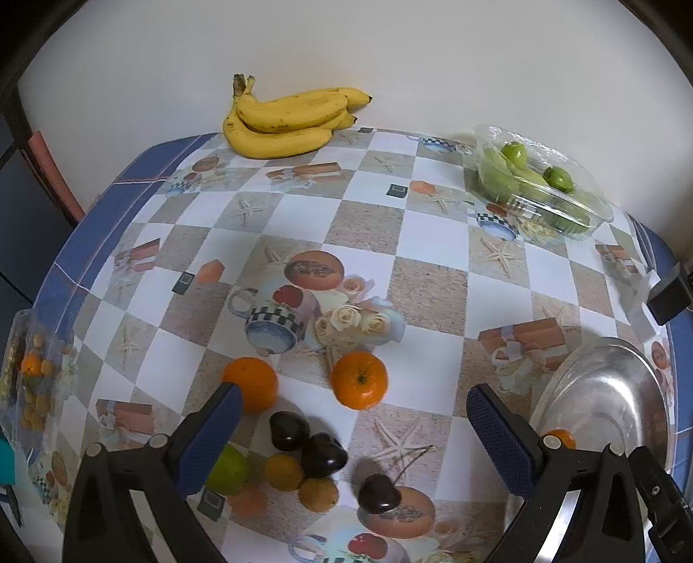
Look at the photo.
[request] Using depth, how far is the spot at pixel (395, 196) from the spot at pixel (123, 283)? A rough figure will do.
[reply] Close to 34 cm.
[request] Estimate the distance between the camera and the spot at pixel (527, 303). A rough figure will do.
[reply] Depth: 20 cm.
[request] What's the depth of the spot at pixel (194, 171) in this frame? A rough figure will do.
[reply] It's roughly 35 cm from the lens.
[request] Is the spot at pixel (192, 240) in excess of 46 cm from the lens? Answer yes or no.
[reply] No
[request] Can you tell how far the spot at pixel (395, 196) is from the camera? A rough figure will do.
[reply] I'd estimate 28 cm.
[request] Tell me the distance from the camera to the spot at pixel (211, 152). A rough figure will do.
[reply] Estimated at 38 cm.
